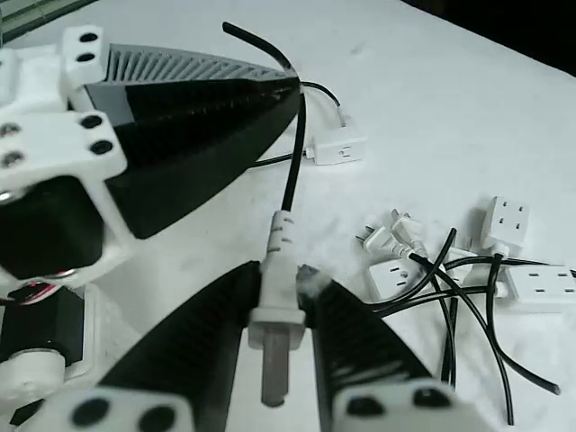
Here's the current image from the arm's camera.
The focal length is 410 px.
From the camera, how far is the spot at pixel (81, 232)? In cm, please. Roughly is fine.
approx. 12 cm
Please compute the straight-line distance between the spot at pixel (330, 91) and the spot at pixel (502, 286). In cm, please. Roughly is fine.
approx. 27 cm
i need the depth for the spot at pixel (182, 139)
In cm, please. Roughly is fine.
approx. 13 cm
Looking at this photo, what's the depth of the spot at pixel (330, 91)? In cm, please. Roughly is fine.
approx. 46 cm
Of the spot at pixel (358, 180) and the spot at pixel (198, 65), which sits deeper in the scene?
the spot at pixel (358, 180)
Determine the distance from the spot at pixel (130, 116) to the spot at pixel (198, 65). In cm, please. Roughly is fine.
approx. 3 cm
Which of these two is further from the camera: the spot at pixel (130, 116), the spot at pixel (502, 286)?
the spot at pixel (502, 286)
